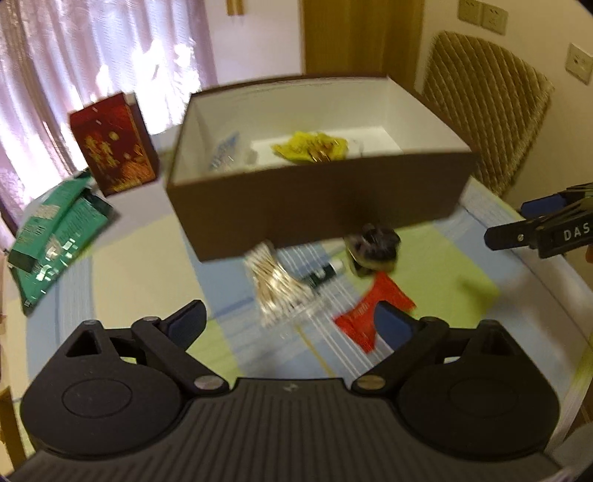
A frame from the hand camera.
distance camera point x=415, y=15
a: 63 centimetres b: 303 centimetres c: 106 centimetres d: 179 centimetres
a
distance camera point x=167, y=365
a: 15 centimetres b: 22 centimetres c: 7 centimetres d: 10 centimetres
c
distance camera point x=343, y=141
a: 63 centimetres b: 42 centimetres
b
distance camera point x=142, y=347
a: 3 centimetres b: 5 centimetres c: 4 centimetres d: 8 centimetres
d
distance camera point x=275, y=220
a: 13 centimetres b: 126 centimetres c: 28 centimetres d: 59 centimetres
c
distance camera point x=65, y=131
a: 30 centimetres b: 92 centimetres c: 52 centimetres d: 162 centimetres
b
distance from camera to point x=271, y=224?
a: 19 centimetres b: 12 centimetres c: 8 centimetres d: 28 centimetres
d
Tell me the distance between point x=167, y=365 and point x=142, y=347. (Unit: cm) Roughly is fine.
2 centimetres.
